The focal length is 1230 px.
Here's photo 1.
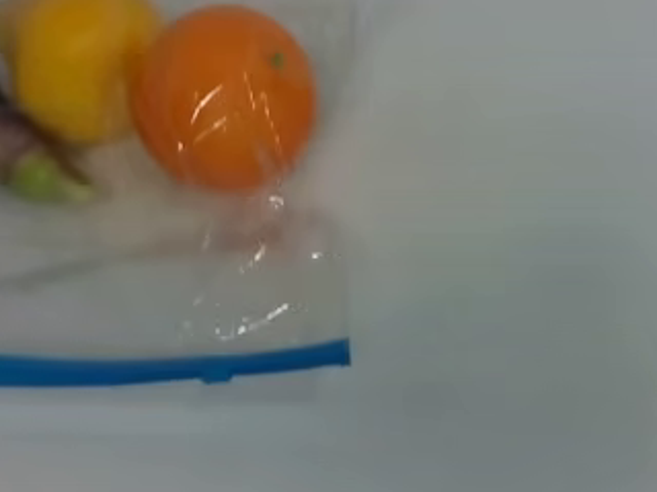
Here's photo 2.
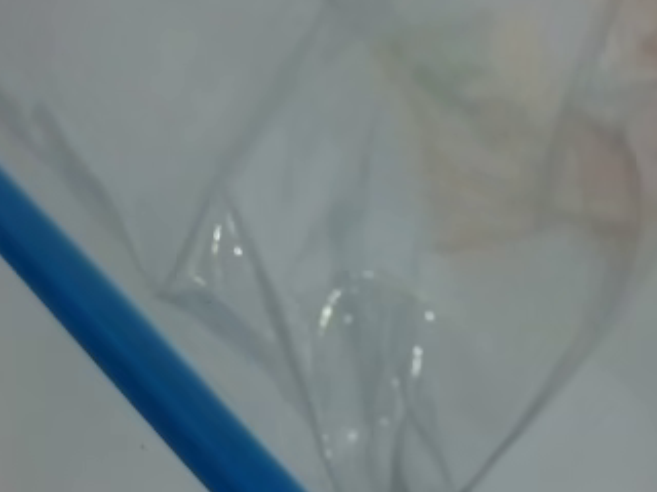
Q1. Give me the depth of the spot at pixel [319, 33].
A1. From the viewpoint of this photo, the spot at pixel [319, 33] is 30.4 centimetres away.

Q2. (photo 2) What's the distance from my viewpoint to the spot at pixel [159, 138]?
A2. The distance between the lens and the spot at pixel [159, 138] is 34.4 centimetres.

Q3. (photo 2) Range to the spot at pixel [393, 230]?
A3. The range from the camera to the spot at pixel [393, 230] is 28.7 centimetres.

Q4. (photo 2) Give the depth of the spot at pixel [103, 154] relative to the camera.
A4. In camera coordinates, the spot at pixel [103, 154] has a depth of 36.1 centimetres.

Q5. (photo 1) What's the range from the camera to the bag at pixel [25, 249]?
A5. From the look of it, the bag at pixel [25, 249] is 52.7 centimetres from the camera.

